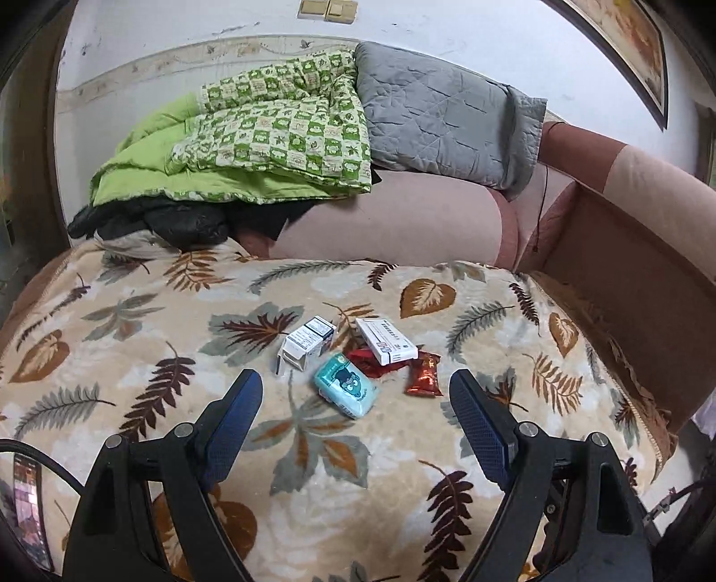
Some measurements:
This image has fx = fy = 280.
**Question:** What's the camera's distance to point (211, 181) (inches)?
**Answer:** 18.8 in.

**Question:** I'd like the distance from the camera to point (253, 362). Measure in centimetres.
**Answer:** 34.6 cm.

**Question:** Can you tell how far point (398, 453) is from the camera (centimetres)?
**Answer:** 27.9 cm.

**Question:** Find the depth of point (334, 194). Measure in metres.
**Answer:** 0.569 m.

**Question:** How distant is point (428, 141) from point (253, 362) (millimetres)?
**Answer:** 657 mm.

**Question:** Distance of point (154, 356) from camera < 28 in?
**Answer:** Yes.

